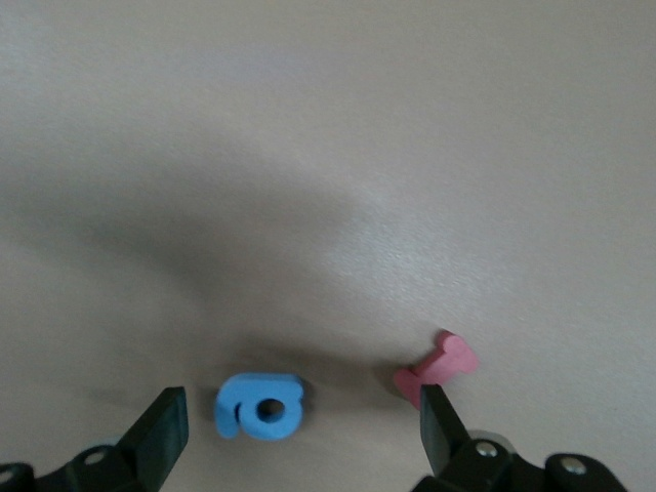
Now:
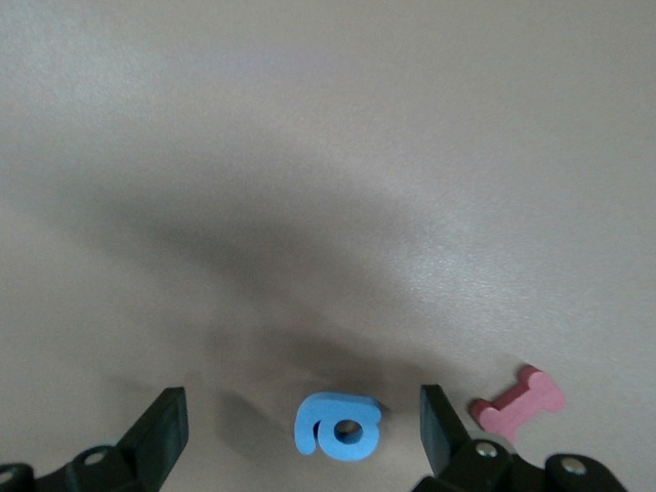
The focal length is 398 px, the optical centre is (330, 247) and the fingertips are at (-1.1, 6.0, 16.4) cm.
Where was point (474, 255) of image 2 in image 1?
[388, 226]
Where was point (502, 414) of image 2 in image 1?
[421, 379]
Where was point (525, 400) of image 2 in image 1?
[441, 364]
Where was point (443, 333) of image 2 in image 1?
[362, 305]
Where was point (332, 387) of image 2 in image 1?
[255, 367]
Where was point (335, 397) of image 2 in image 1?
[257, 376]
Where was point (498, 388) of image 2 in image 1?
[417, 355]
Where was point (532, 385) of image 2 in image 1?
[448, 349]
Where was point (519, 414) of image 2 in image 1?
[436, 378]
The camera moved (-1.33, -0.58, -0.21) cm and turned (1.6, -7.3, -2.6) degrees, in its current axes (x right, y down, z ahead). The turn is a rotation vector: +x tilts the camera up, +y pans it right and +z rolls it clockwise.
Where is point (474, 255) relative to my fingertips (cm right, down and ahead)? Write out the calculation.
Match in image 1: (388, 226)
Lens distortion: small
Without the rotation = (388, 226) rotated by (-1.6, 7.3, 2.6) degrees = (442, 241)
Shift in x = 442 − 474 = -32 px
Pixels from centre = 442 − 330 = 112 px
Depth = (focal length × move right − pixels from centre × move ahead) ÷ shift = (398 × (-1.33) − 112 × (-0.21)) ÷ (-32) = (-529.34 − (-23.52)) ÷ (-32) = -505.82 ÷ (-32) = 15.8 cm
Right of the camera = (x − centre x) × depth ÷ focal length = (474 − 330) × 15.8 ÷ 398 = 5.7 cm
Down from the camera = (y − centre y) × depth ÷ focal length = (255 − 247) × 15.8 ÷ 398 = 0.3 cm
From the fingertips = (right, down, depth) − fingertips = (5.7, 0.3, 15.8) − (-1.1, 6.0, 16.4) = (6.8, -5.7, -0.6) cm
If I closed now, would that point be between the fingertips? no
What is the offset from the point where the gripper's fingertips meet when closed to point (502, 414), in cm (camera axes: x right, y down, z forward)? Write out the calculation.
Match in image 1: (421, 379)
Lens distortion: small
Without the rotation = (421, 379) rotated by (-1.6, 7.3, 2.6) degrees = (471, 402)
Shift in x = 471 − 502 = -31 px
Pixels from centre = 471 − 330 = 141 px
Depth = (focal length × move right − pixels from centre × move ahead) ÷ shift = (398 × (-1.33) − 141 × (-0.21)) ÷ (-31) = (-529.34 − (-29.61)) ÷ (-31) = -499.73 ÷ (-31) = 16.1 cm
Right of the camera = (x − centre x) × depth ÷ focal length = (502 − 330) × 16.1 ÷ 398 = 7.0 cm
Down from the camera = (y − centre y) × depth ÷ focal length = (414 − 247) × 16.1 ÷ 398 = 6.8 cm
From the fingertips = (right, down, depth) − fingertips = (7.0, 6.8, 16.1) − (-1.1, 6.0, 16.4) = (8.1, 0.8, -0.3) cm
If I closed now, would that point be between the fingertips? no
